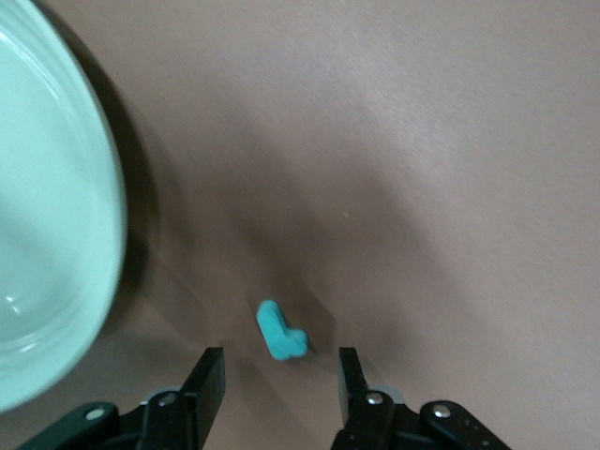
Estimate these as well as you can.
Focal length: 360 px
Which lies at a shorter distance from the camera: pixel <126, 397> or the green plate seen at <48, 235>? Answer: green plate seen at <48, 235>
Which lies at a shorter distance from the camera: pixel <562, 307> or pixel <508, 55>? Answer: pixel <508, 55>
does pixel <417, 176> exceed 90 millimetres in distance from the camera Answer: Yes
